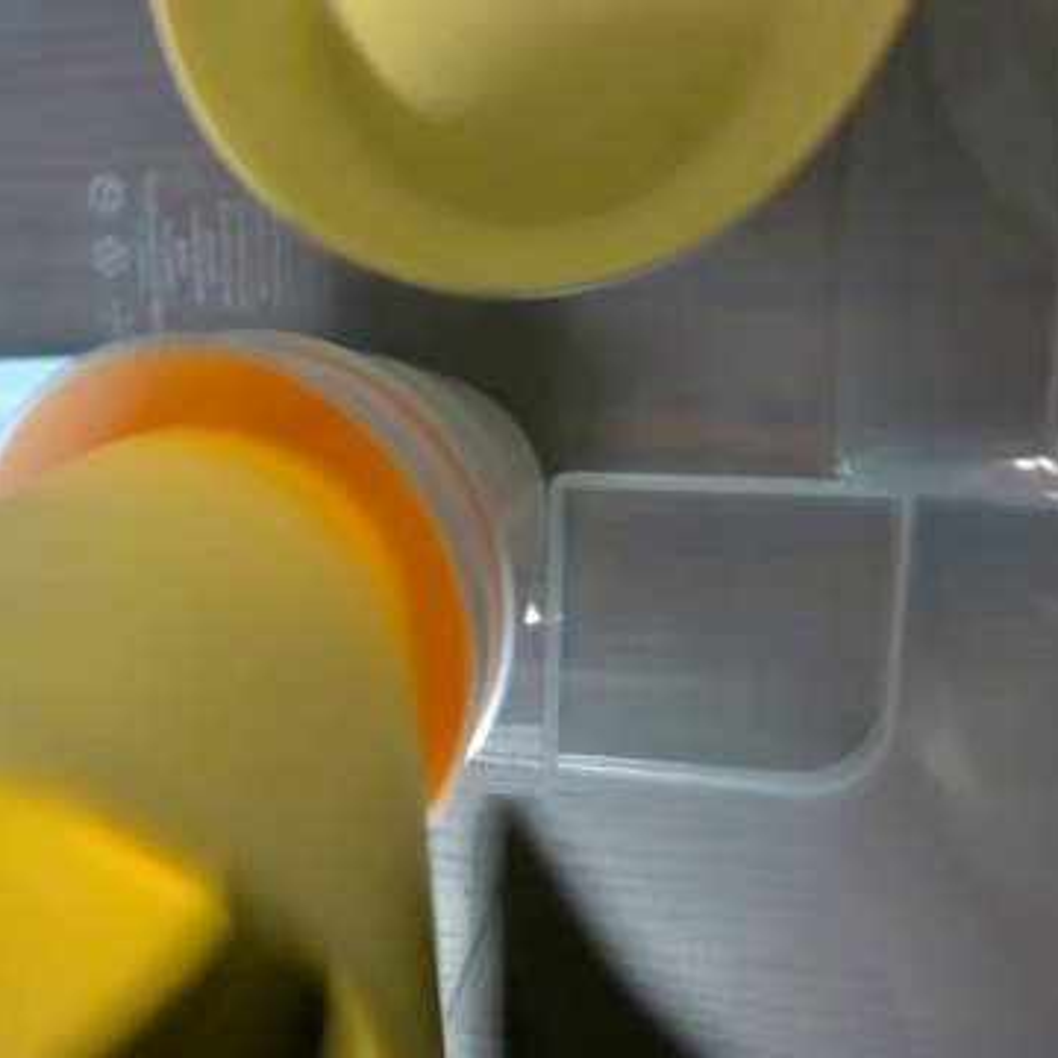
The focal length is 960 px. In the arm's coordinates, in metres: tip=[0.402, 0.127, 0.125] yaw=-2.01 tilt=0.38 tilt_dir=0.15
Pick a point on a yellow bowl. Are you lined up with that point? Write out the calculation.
Yellow bowl: pixel (506, 145)
Going straight down, the gripper lands at: (535, 613)
Offset right in the image ≈ -0.005 m
Offset up in the image ≈ 0.099 m
Image right, in the arm's axes = (cos(yaw), sin(yaw)) = (cos(-2.01), sin(-2.01)) = (-0.425, -0.905)
Image up, in the arm's axes = (-sin(yaw), cos(yaw)) = (0.905, -0.425)
Move = offset right × image right + offset up × image up = -0.005 × (-0.425, -0.905) + 0.099 × (0.905, -0.425) = (0.092, -0.038) m
Goal = tip + move = (0.402, 0.127) + (0.092, -0.038) = (0.494, 0.089) m
Length of the move = √(0.092² + (-0.038)²) = 0.100 m
Lined up (within 0.02 m)? 0.100 ≥ 0.02, so no
